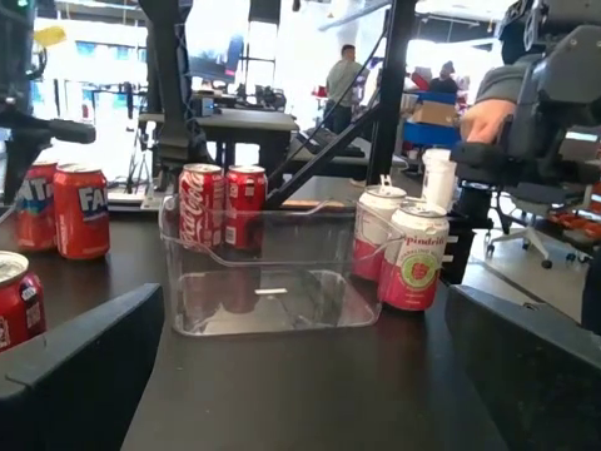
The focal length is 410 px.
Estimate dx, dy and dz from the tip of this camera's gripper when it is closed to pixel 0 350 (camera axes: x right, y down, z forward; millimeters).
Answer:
(-180, 53, 115)

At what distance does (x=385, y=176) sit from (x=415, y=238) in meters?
0.369

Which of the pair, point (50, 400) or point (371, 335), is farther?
point (371, 335)

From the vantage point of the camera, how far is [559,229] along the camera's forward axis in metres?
4.377

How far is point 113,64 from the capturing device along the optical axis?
3821 mm

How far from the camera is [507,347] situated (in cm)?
8.4

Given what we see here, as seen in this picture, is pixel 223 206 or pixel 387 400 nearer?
pixel 387 400

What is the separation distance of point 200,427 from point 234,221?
0.369 metres

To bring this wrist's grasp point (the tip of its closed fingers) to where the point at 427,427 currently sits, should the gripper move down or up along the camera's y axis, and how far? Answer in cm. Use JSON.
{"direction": "down", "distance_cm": 13.7}

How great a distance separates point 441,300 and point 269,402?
31.2cm

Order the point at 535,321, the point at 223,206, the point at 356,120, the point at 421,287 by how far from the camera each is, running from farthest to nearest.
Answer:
the point at 356,120 > the point at 223,206 > the point at 421,287 > the point at 535,321

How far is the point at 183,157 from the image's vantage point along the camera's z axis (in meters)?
0.689

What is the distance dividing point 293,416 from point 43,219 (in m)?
0.443

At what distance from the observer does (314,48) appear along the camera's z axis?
4.439 m

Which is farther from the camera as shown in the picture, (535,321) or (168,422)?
(168,422)

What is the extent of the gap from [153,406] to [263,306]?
0.580ft

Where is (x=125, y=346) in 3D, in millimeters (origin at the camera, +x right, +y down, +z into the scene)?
(-36, 25, 82)

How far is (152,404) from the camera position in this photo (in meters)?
0.308

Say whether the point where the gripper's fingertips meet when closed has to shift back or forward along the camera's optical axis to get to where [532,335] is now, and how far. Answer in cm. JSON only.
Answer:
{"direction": "back", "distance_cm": 3.3}

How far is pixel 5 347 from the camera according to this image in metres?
0.227

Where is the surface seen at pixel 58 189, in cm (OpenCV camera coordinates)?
(-31.5, -4.6, 50.8)

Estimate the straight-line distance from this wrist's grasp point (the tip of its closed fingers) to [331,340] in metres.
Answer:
0.316

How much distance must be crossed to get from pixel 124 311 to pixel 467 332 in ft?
0.258

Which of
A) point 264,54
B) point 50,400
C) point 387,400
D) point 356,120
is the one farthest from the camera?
point 264,54

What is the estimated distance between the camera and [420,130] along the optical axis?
473.0cm

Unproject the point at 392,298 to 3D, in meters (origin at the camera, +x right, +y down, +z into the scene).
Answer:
(0.113, 0.091, 0.507)

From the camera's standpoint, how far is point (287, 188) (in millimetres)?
804
